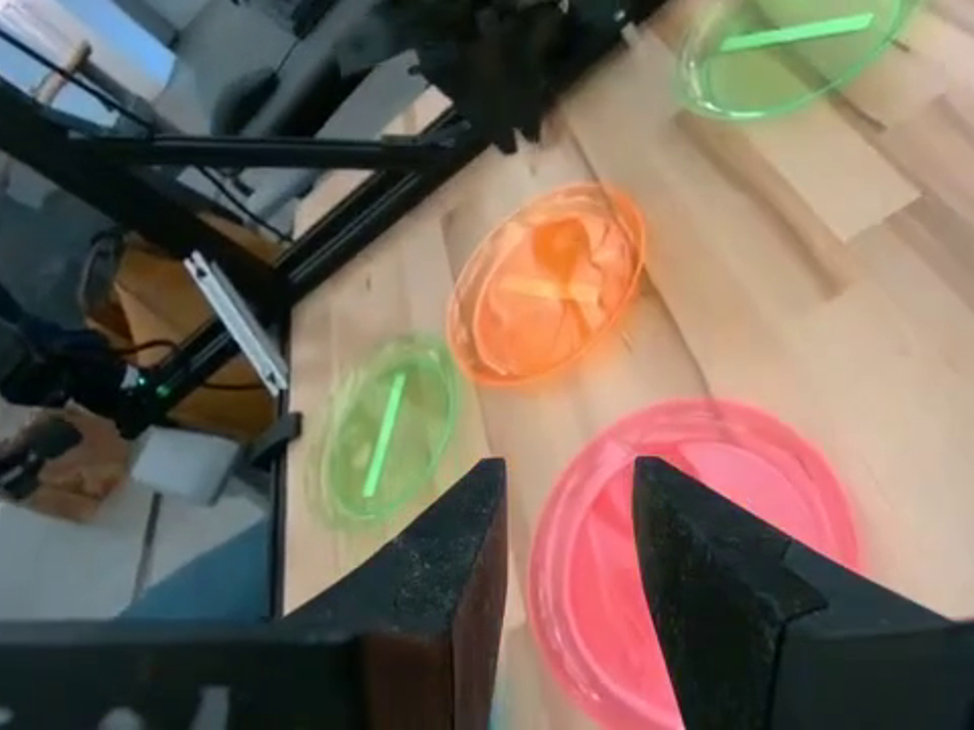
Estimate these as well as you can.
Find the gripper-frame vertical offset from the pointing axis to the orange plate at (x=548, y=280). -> down by 4.5 cm
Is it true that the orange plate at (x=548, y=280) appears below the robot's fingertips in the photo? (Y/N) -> N
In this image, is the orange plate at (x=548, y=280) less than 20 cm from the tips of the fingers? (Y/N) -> N
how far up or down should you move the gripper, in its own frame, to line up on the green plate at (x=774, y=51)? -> up by 10.2 cm
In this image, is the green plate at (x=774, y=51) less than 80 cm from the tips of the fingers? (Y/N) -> Y
